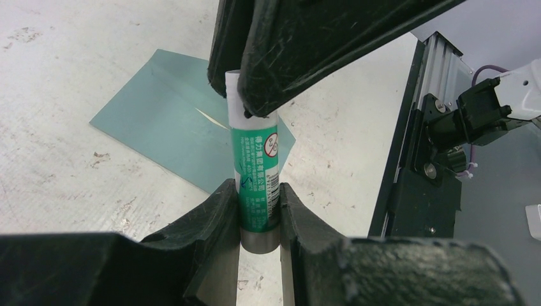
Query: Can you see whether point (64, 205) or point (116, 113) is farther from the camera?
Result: Point (116, 113)
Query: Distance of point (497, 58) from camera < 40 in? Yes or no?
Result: Yes
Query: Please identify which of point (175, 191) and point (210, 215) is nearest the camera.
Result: Point (210, 215)
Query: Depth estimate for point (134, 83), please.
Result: 13.1 in
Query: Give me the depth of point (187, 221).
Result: 3.4 in
